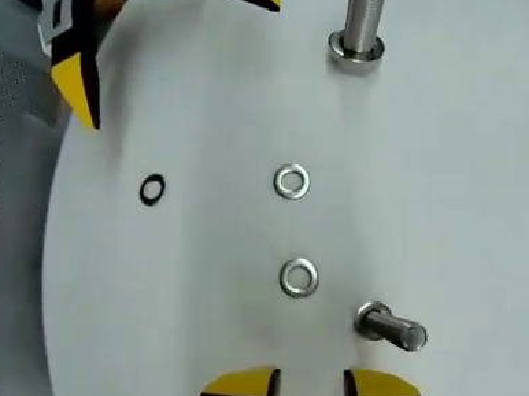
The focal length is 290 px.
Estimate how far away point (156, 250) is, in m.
0.15
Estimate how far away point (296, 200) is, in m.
0.15
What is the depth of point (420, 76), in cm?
16.5
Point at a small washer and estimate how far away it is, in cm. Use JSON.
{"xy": [287, 169], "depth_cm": 15.3}
